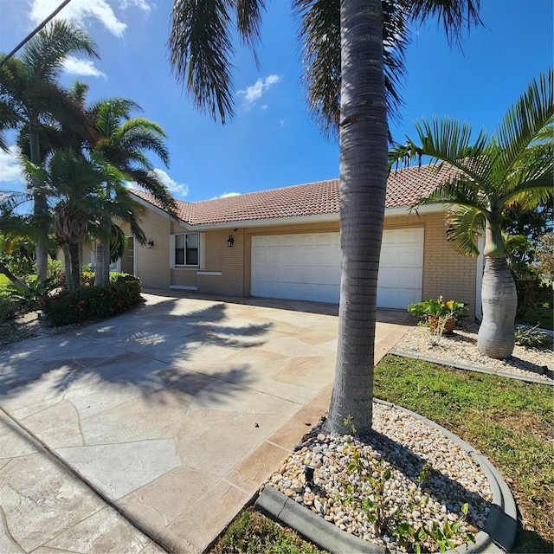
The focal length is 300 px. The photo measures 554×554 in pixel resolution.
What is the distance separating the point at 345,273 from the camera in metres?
2.51

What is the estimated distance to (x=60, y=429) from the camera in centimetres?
312

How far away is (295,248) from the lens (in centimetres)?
1195

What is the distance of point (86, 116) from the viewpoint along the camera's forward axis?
1138cm

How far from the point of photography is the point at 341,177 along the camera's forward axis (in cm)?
256

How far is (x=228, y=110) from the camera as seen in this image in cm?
431

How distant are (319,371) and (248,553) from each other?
3053 mm

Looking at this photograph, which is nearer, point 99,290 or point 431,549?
point 431,549

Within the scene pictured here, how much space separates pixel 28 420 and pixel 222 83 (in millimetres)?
4799

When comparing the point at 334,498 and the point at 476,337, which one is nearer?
the point at 334,498

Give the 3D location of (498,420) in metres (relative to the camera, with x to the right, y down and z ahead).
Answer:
(2.50, 1.62, 3.37)

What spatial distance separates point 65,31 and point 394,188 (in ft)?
42.3

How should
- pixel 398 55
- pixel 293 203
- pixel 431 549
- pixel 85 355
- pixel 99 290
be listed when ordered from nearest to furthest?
pixel 431 549
pixel 398 55
pixel 85 355
pixel 99 290
pixel 293 203

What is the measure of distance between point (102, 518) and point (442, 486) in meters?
2.47

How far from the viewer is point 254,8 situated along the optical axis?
404cm

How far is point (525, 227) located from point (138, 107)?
58.4 ft

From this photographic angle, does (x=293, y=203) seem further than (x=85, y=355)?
Yes

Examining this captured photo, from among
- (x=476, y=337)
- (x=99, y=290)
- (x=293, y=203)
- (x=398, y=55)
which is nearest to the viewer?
(x=398, y=55)

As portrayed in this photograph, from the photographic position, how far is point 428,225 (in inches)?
358

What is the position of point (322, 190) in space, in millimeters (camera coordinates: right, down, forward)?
(2062, -3947, 13539)

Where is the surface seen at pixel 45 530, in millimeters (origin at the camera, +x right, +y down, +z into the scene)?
(-1521, 1663, 1960)

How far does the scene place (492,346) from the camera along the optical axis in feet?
17.1

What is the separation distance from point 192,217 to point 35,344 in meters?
10.2
